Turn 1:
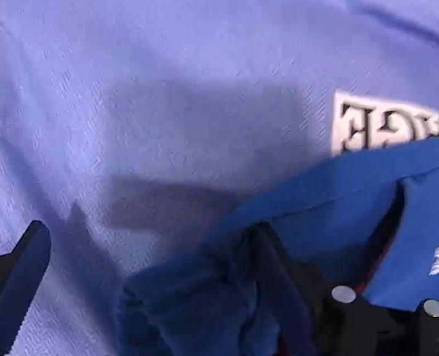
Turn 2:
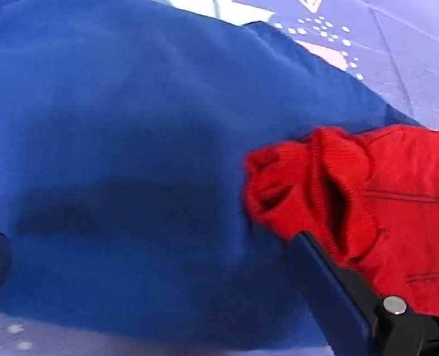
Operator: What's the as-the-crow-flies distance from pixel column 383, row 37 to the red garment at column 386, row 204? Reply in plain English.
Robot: The segment joining pixel column 383, row 37 and the red garment at column 386, row 204 has a length of 22.3cm.
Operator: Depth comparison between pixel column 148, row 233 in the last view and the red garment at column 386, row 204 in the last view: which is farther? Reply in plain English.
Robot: Of the two, pixel column 148, row 233 in the last view and the red garment at column 386, row 204 in the last view, the farther is the red garment at column 386, row 204 in the last view.
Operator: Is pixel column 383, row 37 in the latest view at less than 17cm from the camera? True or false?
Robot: False.
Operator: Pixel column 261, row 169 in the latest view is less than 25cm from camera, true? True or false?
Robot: True.
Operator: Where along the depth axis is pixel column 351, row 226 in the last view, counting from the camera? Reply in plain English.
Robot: The camera sees pixel column 351, row 226 in the last view at a depth of 16.7cm.
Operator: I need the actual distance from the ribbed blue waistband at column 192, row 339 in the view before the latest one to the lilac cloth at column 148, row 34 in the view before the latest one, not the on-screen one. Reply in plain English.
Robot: The ribbed blue waistband at column 192, row 339 in the view before the latest one and the lilac cloth at column 148, row 34 in the view before the latest one are 14.8cm apart.
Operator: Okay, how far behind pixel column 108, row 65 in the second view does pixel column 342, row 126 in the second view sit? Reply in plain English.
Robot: The additional distance from the camera to pixel column 342, row 126 in the second view, beyond pixel column 108, row 65 in the second view, is 7.2cm.
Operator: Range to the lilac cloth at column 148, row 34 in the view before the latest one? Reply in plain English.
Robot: Seen from the camera, the lilac cloth at column 148, row 34 in the view before the latest one lies at a depth of 16.7cm.
